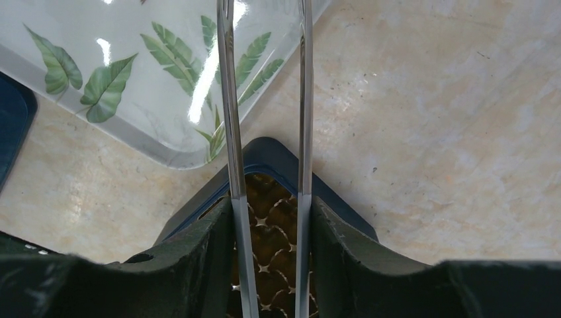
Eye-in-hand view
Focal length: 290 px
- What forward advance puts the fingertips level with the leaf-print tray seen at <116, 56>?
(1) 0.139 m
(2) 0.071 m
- (1)
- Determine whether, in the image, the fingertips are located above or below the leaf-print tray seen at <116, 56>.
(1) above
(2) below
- (2)
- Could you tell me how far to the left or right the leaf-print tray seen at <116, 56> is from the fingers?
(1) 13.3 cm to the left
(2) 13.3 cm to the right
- (1)
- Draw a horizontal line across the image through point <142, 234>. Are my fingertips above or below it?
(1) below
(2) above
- (2)
